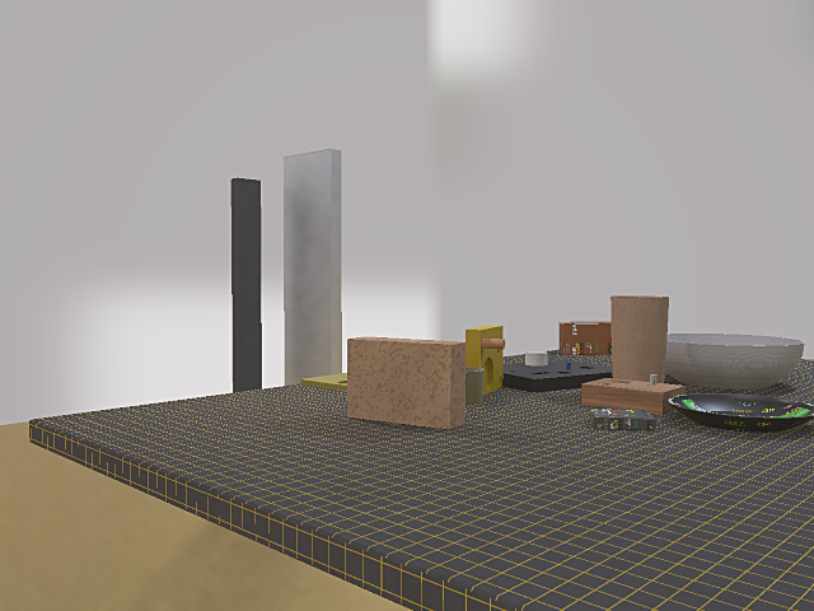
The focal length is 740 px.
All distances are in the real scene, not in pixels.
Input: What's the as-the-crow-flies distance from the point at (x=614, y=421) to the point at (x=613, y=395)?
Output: about 141 millimetres
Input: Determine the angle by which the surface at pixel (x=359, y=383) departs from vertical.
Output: about 0°
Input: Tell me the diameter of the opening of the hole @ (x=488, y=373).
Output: about 50 millimetres
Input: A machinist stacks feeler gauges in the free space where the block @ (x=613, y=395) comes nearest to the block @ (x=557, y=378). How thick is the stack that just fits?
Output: about 86 millimetres
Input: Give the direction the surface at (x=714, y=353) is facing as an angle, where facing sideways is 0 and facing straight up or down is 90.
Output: about 8°
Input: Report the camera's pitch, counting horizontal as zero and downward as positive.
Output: about 2°
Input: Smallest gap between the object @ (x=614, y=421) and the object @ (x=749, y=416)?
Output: about 31 millimetres
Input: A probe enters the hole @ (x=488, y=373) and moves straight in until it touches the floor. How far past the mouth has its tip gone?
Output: about 7 millimetres
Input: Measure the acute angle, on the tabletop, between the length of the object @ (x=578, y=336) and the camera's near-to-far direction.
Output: about 90°
